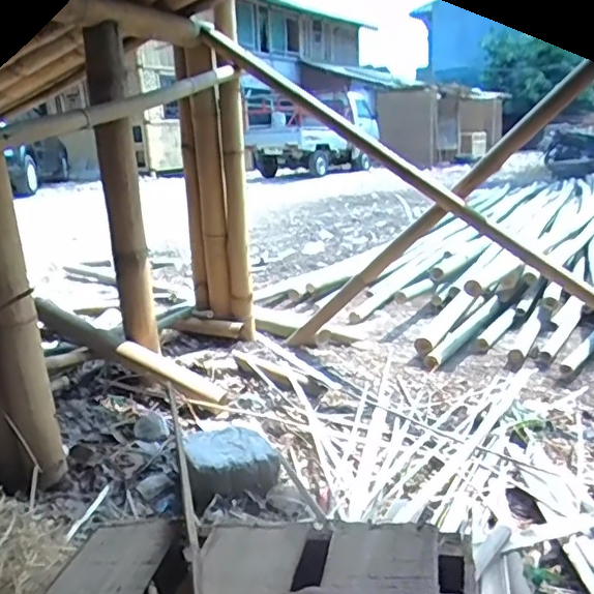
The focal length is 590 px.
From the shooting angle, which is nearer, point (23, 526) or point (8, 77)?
point (23, 526)

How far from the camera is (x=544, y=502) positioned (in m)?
1.314

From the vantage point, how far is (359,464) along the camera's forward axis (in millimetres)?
1521

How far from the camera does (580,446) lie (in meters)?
1.666

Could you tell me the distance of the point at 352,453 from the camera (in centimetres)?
156.1

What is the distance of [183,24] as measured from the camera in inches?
71.71

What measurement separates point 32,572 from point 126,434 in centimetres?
67.6

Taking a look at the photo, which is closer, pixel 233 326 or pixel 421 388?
pixel 421 388

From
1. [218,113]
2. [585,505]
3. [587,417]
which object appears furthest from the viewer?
[218,113]

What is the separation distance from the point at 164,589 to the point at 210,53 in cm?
171.4

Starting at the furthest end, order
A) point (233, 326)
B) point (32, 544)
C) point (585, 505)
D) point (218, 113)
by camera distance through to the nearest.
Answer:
1. point (233, 326)
2. point (218, 113)
3. point (585, 505)
4. point (32, 544)

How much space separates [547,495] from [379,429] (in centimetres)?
48.2

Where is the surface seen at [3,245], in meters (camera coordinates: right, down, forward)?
(-0.587, -0.103, 1.178)

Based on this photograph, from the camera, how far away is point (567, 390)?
81.13 inches

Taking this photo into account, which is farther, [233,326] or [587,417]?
[233,326]

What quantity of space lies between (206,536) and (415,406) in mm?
1358

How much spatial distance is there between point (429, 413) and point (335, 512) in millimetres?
683

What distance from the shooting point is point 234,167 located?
6.955 feet

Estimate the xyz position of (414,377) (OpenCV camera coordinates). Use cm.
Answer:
(41.9, 28.6, 210.0)

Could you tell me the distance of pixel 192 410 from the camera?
67.03 inches

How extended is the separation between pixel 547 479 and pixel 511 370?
2.750 ft

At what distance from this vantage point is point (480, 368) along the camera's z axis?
2.245 m

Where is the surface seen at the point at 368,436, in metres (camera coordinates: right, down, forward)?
(0.200, 0.388, 1.641)
